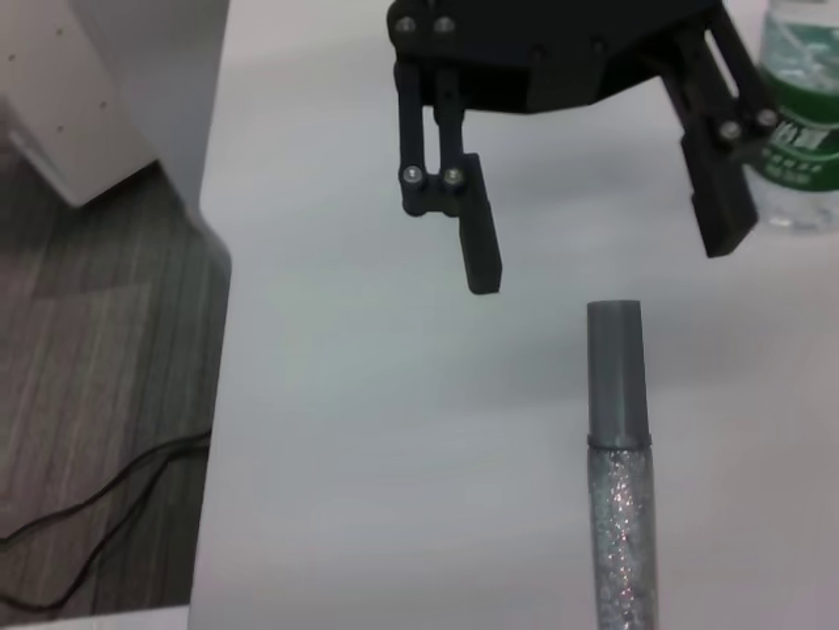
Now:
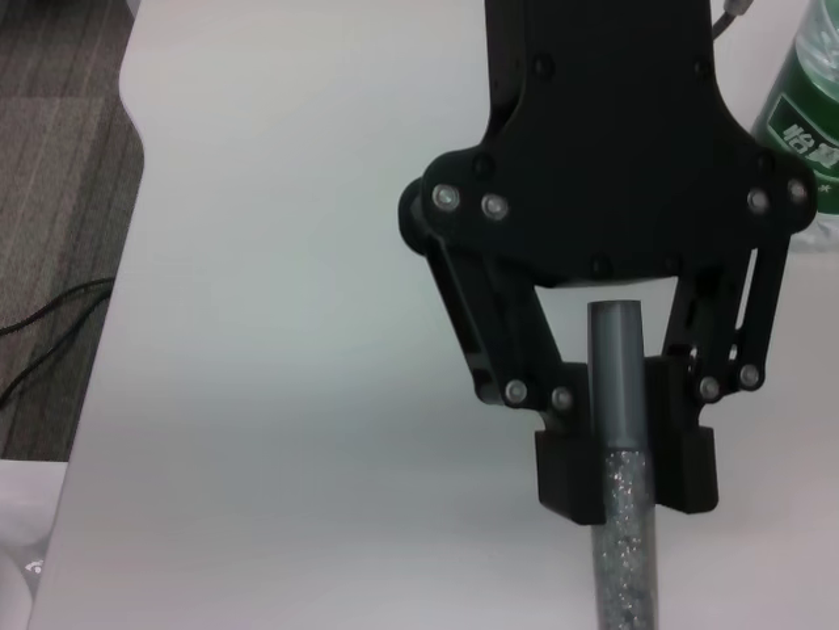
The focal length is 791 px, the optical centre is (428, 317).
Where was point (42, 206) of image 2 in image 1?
[104, 386]
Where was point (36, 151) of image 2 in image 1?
[93, 338]
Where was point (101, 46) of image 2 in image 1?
[144, 238]
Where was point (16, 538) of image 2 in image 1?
out of view
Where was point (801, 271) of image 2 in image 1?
[814, 245]
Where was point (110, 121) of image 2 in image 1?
[160, 301]
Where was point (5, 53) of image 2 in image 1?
[57, 257]
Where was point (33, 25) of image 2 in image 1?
[80, 230]
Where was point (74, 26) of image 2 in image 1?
[117, 225]
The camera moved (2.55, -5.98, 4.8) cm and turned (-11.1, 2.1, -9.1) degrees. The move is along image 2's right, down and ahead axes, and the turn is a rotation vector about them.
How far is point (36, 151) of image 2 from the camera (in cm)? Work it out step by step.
Same point in image 1: (93, 338)
Lens distortion: small
Without the rotation = (93, 338) rotated by (11.1, -2.1, 9.1) degrees = (64, 125)
Disparity in x = 64 - 36 = 28 px
Pixels from centre = 64 - 428 = -364 px
Depth = (focal length * move right - pixels from centre * move ahead) / disparity = (791 * 2.55 - (-364) * 4.8) / 28 = (2017.05 - (-1747.2)) / 28 = 3764.25 / 28 = 134.4 cm
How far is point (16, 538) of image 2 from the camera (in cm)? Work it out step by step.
Same point in image 1: out of view, so can't triangulate
Depth ~ 75.5 cm
